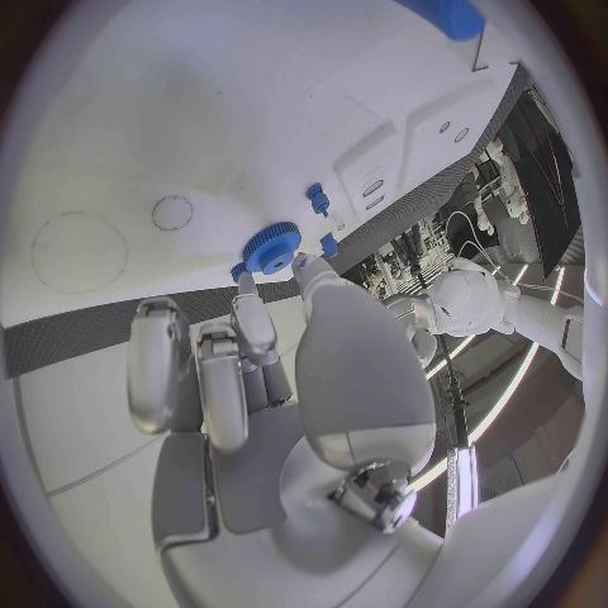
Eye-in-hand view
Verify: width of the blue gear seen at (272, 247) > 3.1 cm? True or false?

True.

